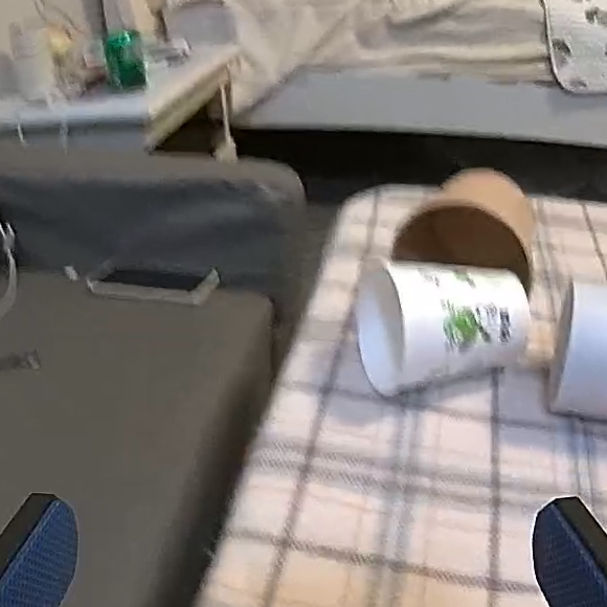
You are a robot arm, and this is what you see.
Q1. Approaching the phone to sweep it apart from the white cup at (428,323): come at it from the left or right, in camera terms?
A. right B. left
A1. A. right

Q2. Moving straight at a fixed speed, which of the white cup or the phone would take the camera more seconds to touch?
A. the phone B. the white cup
A2. A. the phone

Q3. Which direction, left or right as seen in the image, should the white cup be nudged to get it farther from the phone?
A. left B. right
A3. B. right

Q4. Suppose the white cup and the phone were aligned directly in front of the lens, one behind the other. Which would hide the other, the white cup or the phone?
A. the phone B. the white cup
A4. B. the white cup

